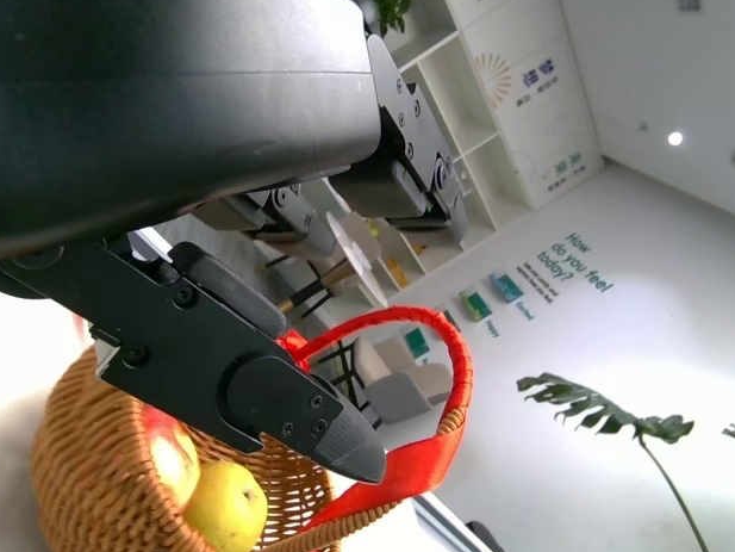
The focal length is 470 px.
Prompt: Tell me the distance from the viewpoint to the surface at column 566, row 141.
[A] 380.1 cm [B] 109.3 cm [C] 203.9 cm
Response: A

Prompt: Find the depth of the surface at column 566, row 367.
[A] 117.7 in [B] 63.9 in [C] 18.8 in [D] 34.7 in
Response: A

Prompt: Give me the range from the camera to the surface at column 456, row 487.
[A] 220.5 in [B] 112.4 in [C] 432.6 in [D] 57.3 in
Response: B

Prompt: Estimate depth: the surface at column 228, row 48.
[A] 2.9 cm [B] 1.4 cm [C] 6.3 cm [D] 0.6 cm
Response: C

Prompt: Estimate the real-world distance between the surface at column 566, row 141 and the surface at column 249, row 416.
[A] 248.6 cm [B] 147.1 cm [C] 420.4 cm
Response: C

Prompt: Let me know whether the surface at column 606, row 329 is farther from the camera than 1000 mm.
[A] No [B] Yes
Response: B

